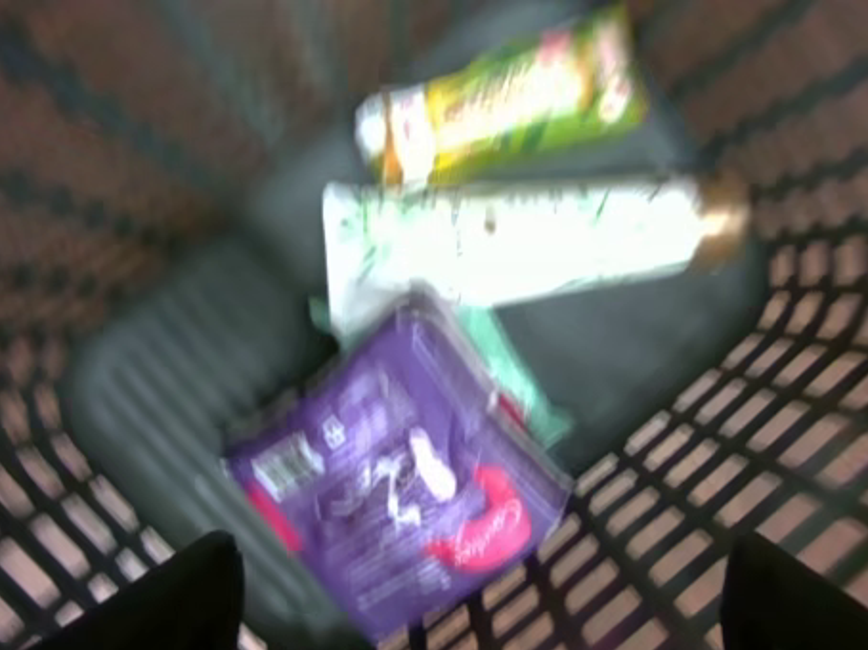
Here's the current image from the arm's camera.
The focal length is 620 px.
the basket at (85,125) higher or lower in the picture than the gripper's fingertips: Higher
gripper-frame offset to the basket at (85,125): Left: 4.5 inches, up: 2.0 inches and forward: 4.8 inches
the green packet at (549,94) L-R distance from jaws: Right: 1.4 inches
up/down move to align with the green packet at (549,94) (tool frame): Up: 2.0 inches
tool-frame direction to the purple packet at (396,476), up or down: Down
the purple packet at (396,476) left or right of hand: Left
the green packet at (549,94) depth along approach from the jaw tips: 9.8 inches
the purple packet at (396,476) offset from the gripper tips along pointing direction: 5.9 inches
